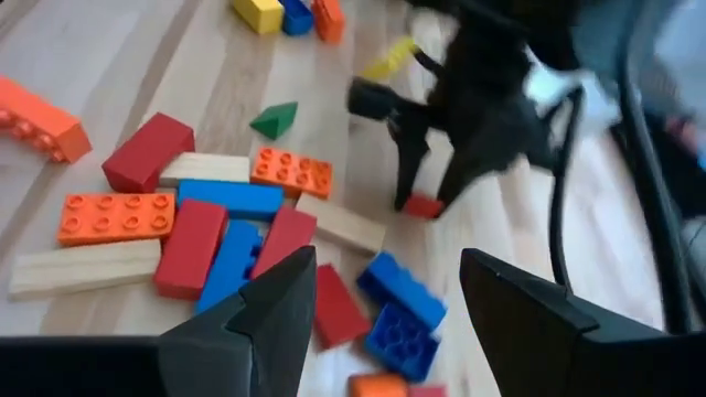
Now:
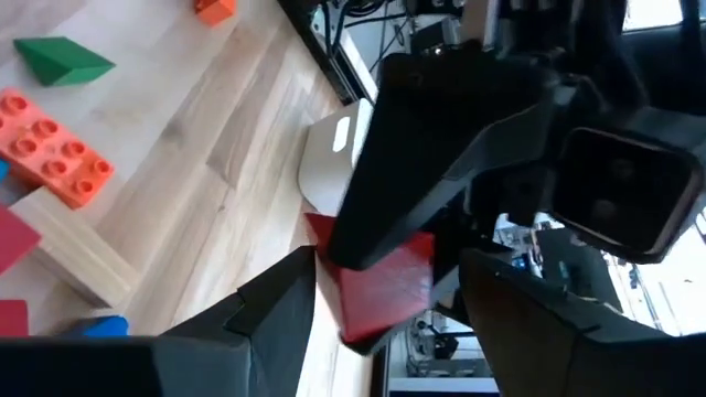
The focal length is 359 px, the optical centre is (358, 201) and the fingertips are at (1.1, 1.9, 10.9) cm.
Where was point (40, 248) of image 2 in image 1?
[319, 227]
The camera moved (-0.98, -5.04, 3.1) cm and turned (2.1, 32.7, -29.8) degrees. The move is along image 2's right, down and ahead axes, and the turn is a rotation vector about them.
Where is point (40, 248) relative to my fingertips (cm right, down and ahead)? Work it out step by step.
Same point in image 1: (319, 227)
Lens distortion: small
With the camera's turn undone = (319, 227) rotated by (-2.1, -32.7, 29.8) degrees = (64, 156)
Shift in y = 156 - 248 = -92 px
Pixels from centre = 156 - 201 = -45 px
Depth = (focal length × move down - pixels from centre × move ahead) / shift = (359 × (-5.04) - (-45) × 3.1) / (-92) = (-1809.36 - (-139.5)) / (-92) = -1669.86 / (-92) = 18.2 cm
Right of the camera ≈ -16.3 cm
Down from the camera ≈ 2.4 cm
Offset = (right, down, depth) - fingertips = (-16.3, 2.4, 18.2) - (1.1, 1.9, 10.9) = (-17.4, 0.5, 7.3) cm
Is that point where the fingertips would close? no
